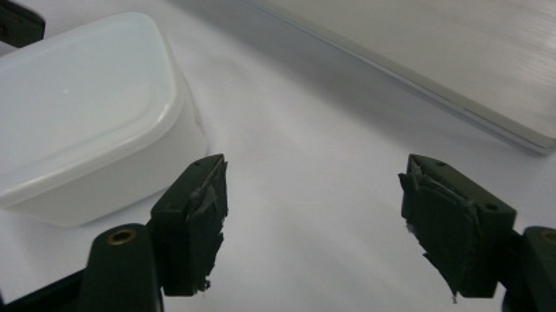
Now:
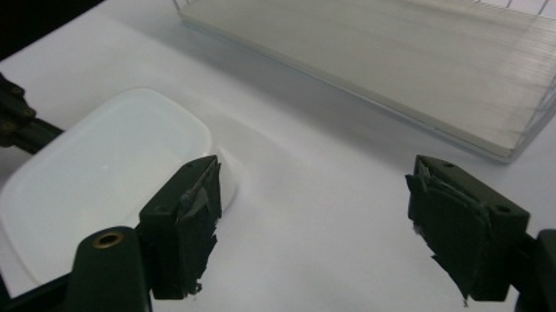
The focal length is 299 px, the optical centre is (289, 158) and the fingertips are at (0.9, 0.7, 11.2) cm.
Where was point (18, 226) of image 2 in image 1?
out of view
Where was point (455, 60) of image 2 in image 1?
[491, 30]
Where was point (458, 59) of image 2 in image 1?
[494, 29]
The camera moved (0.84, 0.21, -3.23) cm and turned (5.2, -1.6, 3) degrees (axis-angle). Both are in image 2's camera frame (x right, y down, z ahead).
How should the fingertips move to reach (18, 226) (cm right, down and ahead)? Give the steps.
In image 1: out of view, so can't triangulate
Depth ~ 17.9 cm
Right of the camera ~ -16.4 cm
Down from the camera ~ 4.1 cm
From the fingertips = (right, down, depth) - fingertips = (-16.4, 4.1, 17.9) - (0.9, 0.7, 11.2) = (-17.3, 3.4, 6.7) cm
Is that point where the fingertips would close? no
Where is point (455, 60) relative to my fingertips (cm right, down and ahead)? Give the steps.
In image 1: (491, 30)
Lens distortion: small
Without the rotation = (491, 30) rotated by (-5.2, 1.6, -3) degrees = (490, 49)
Parallax in x = 490 - 455 = 35 px
Pixels from centre = 490 - 289 = 201 px
Depth = (focal length * move right - pixels from centre * move ahead) / parallax = (299 * 0.84 - 201 * (-3.23)) / 35 = (251.16 - (-649.23)) / 35 = 900.39 / 35 = 25.7 cm
Right of the camera ~ 14.4 cm
Down from the camera ~ -8.5 cm
From the fingertips = (right, down, depth) - fingertips = (14.4, -8.5, 25.7) - (0.9, 0.7, 11.2) = (13.5, -9.2, 14.5) cm
Is that point where the fingertips would close? no
